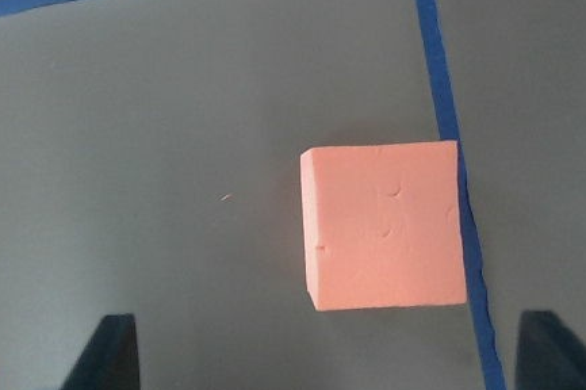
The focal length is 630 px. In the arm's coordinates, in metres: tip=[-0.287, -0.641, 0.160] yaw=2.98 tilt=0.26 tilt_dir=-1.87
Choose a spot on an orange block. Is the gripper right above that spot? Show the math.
Orange block: pixel (382, 229)
Where the gripper would land: (305, 285)
Error right in the picture ≈ 0.029 m
Error up in the picture ≈ 0.024 m
Picture right, in the arm's axes = (cos(yaw), sin(yaw)) = (cos(2.98), sin(2.98)) = (-0.987, 0.161)
Picture up, in the arm's axes = (-sin(yaw), cos(yaw)) = (-0.161, -0.987)
Move = error right · picture right + error up · picture up = 0.029 · (-0.987, 0.161) + 0.024 · (-0.161, -0.987) = (-0.032, -0.019) m
Target = tip + move = (-0.287, -0.641) + (-0.032, -0.019) = (-0.319, -0.660) m
Distance to move = √((-0.032)² + (-0.019)²) = 0.037 m
Lined up (within 0.02 m)? 0.037 ≥ 0.02, so no
